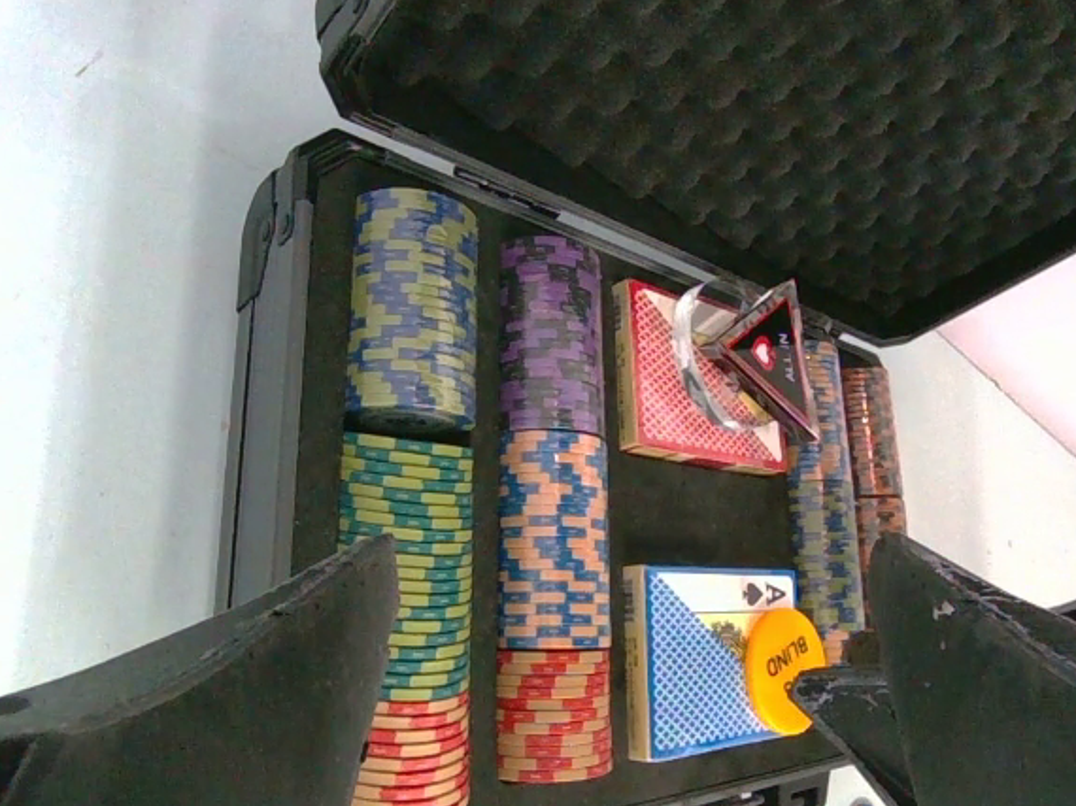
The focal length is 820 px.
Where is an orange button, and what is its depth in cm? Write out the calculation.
Pixel: (784, 652)
Endpoints: (768, 724), (796, 611)
Apparent span = sqrt((796 - 768)^2 + (724 - 611)^2) = 116 px
Actual span ≈ 4.7 cm
Depth = focal length * actual span / apparent span = 820 * 4.7 / 116 = 33.2 cm
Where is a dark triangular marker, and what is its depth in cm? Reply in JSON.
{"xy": [757, 350], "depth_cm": 32.9}
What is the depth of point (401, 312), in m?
0.226
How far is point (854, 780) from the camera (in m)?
0.452
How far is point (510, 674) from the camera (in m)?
0.239
